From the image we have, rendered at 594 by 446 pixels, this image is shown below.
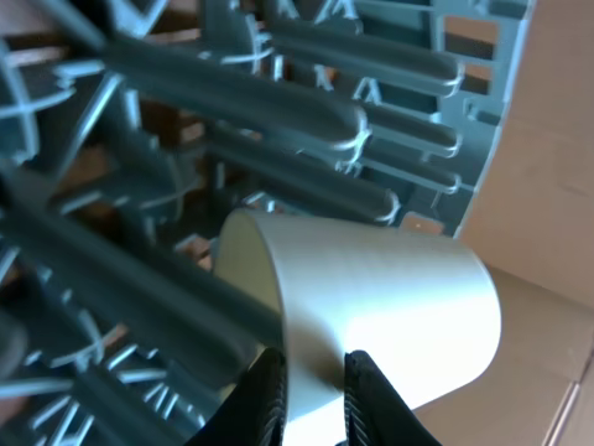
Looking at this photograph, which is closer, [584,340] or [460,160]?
[460,160]

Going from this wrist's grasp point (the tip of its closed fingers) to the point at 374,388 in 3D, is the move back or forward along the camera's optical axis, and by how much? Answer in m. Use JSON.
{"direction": "back", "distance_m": 0.024}

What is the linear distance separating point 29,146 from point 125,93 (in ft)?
0.101

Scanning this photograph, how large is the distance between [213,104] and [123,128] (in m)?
0.045

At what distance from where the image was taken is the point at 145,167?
0.434ft

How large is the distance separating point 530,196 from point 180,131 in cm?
59.7

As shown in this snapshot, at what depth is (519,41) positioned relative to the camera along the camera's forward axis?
187mm

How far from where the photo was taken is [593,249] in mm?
656

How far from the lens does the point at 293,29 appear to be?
6.22 inches

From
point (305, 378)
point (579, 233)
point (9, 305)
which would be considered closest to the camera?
point (305, 378)

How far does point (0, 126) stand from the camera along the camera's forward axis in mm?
96

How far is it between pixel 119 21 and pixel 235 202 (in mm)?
80

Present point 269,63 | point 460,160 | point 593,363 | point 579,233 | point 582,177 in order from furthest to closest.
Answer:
point 593,363, point 579,233, point 582,177, point 460,160, point 269,63

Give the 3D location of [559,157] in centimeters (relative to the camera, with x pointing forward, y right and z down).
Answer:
(46.2, 31.3, -7.7)

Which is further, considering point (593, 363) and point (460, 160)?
point (593, 363)

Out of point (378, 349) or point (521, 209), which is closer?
point (378, 349)

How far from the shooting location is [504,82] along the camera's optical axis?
21.6 cm

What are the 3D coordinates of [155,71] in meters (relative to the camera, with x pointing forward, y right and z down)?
(0.101, -0.035, -0.038)

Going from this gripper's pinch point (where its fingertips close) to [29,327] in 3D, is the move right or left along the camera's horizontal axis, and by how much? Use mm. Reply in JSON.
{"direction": "left", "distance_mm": 86}

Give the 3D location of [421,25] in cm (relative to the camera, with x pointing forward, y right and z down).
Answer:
(21.3, 6.7, -10.6)

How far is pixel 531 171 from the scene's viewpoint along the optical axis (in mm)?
528

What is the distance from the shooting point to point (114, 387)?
144mm

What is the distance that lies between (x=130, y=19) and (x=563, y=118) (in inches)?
16.86

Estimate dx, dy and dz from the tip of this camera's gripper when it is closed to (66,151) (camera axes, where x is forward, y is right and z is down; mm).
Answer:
(17, -67, -53)

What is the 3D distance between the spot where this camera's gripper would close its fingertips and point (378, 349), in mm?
24

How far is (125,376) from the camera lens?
0.173 metres
